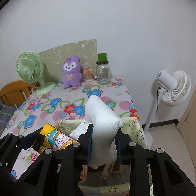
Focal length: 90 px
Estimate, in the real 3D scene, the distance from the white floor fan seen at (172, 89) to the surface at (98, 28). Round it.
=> ~0.64 m
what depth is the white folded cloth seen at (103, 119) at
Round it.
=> ~0.10 m
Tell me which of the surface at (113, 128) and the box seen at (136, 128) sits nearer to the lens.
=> the surface at (113, 128)
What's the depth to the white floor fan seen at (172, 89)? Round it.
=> ~0.48 m
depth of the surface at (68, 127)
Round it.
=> ~0.21 m
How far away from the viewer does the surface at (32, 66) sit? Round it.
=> ~0.42 m
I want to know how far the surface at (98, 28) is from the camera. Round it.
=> ~0.49 m
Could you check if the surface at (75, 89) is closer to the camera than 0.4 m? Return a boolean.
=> false
